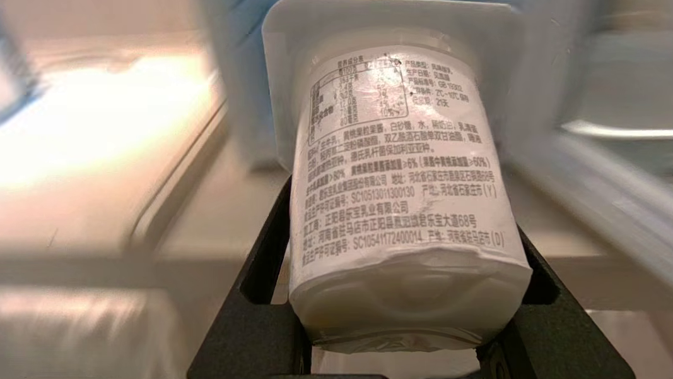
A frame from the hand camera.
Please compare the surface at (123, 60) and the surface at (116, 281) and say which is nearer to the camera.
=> surface at (116, 281)
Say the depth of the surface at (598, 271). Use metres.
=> 0.396
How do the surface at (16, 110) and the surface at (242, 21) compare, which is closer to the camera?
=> surface at (242, 21)
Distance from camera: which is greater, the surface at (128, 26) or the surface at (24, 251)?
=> surface at (128, 26)
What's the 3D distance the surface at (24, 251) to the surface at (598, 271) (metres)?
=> 0.639
